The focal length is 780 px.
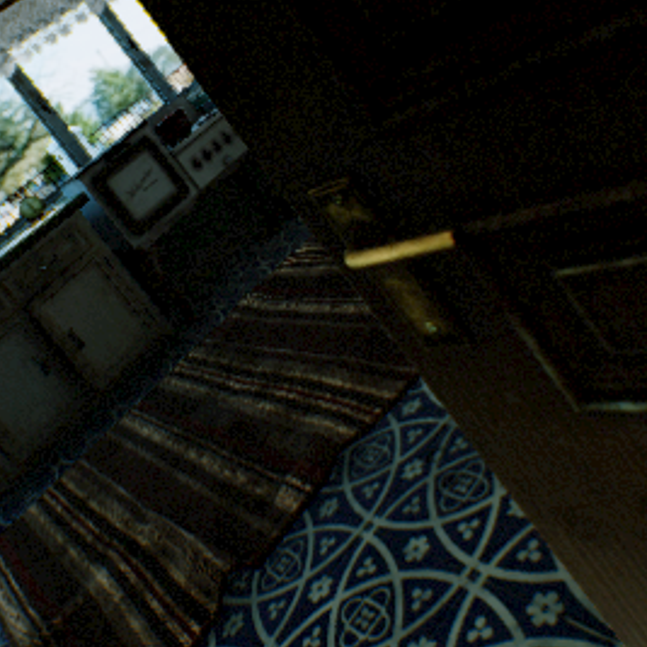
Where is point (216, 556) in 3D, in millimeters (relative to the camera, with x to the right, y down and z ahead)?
(-369, 710, 2694)

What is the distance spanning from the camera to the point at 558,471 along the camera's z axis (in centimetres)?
100

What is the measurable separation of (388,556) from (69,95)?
2951 inches

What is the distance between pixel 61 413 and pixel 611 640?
11.8ft

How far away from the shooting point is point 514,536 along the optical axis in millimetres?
2125

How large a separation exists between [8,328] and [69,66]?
72274 mm

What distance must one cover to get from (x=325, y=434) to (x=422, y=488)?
20.4 inches

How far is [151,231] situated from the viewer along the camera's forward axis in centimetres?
498

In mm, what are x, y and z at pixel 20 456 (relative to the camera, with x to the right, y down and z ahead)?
(-1782, 735, 4568)

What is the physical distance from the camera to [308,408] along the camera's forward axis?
318cm

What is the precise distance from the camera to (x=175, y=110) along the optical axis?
558 cm

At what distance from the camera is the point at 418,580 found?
7.24ft

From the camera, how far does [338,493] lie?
271cm

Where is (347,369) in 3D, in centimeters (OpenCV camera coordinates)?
(7, 15, 325)

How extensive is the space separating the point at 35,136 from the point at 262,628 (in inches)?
2946

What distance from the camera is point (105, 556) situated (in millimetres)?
3296

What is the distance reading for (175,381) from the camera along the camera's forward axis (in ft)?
14.4
